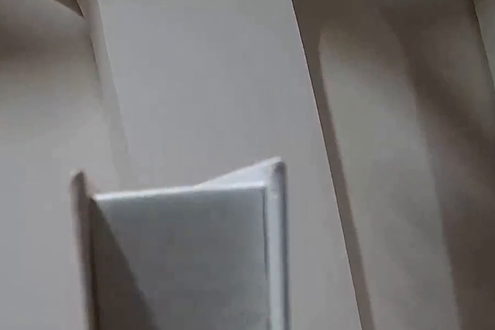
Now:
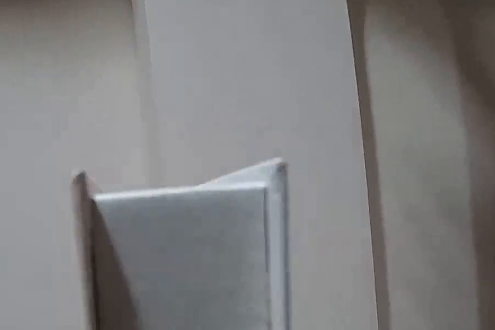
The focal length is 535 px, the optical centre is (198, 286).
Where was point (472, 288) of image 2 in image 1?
[451, 294]
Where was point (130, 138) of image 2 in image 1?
[106, 184]
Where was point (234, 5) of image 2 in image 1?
[193, 49]
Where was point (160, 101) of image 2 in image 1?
[132, 148]
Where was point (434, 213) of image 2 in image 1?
[405, 226]
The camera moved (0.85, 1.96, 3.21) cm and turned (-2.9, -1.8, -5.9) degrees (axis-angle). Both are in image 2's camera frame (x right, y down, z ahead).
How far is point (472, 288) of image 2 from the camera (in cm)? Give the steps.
Same point in image 1: (451, 294)
Lens distortion: too large to triangulate
Depth ≈ 161.1 cm
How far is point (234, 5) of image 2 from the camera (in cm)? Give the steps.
Same point in image 1: (193, 49)
Lens distortion: too large to triangulate
Depth ≈ 119.4 cm
